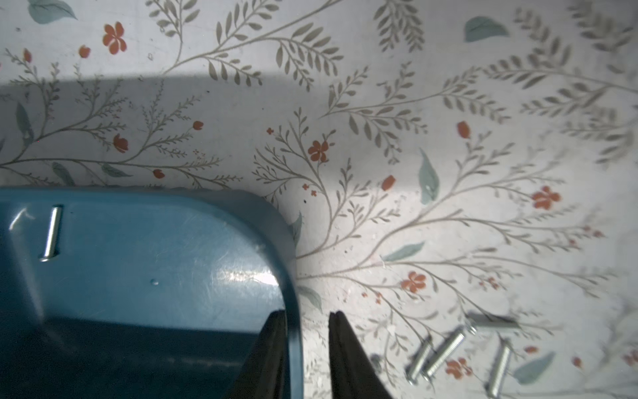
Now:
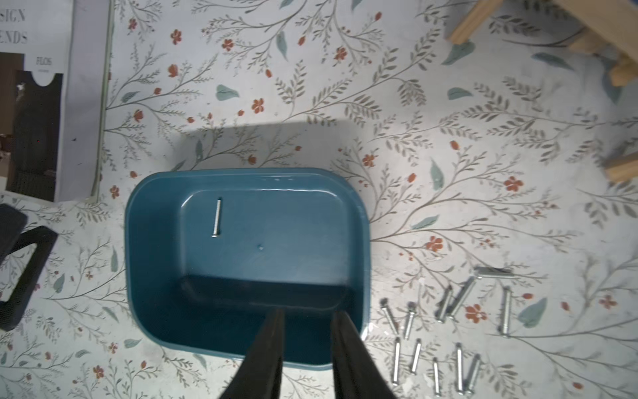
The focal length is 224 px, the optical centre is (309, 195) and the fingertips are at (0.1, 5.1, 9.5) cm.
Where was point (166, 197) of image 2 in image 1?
out of view
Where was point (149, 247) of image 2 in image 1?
out of view
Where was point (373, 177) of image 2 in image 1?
[327, 179]
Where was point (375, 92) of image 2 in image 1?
[332, 19]
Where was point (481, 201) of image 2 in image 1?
[492, 223]
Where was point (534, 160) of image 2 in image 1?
[588, 160]
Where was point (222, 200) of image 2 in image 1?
[65, 209]
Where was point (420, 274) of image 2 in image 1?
[389, 320]
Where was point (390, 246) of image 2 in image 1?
[350, 284]
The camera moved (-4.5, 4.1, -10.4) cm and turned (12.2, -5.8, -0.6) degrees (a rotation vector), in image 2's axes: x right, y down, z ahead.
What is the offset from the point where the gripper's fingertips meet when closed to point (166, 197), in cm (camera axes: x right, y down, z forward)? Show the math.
Match in image 1: out of view, so can't triangulate
Depth ~ 26.9 cm
Right of the camera = (x - centre x) * depth / focal length = (166 - 309) * 26.9 / 224 = -17.2 cm
Down from the camera = (y - centre y) * depth / focal length = (197 - 195) * 26.9 / 224 = 0.2 cm
Offset = (right, down, depth) - fingertips = (-17.2, 0.2, 26.9) - (0.1, 5.1, 9.5) = (-17.3, -4.9, 17.4) cm
Between the fingers? no
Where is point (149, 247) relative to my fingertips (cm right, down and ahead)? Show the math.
Match in image 1: out of view, so can't triangulate
Depth ~ 25.6 cm
Right of the camera ~ -18.3 cm
Down from the camera ~ 5.6 cm
Offset = (right, down, depth) - fingertips = (-18.3, 5.6, 25.6) - (0.1, 5.1, 9.5) = (-18.4, 0.5, 16.1) cm
Between the fingers? no
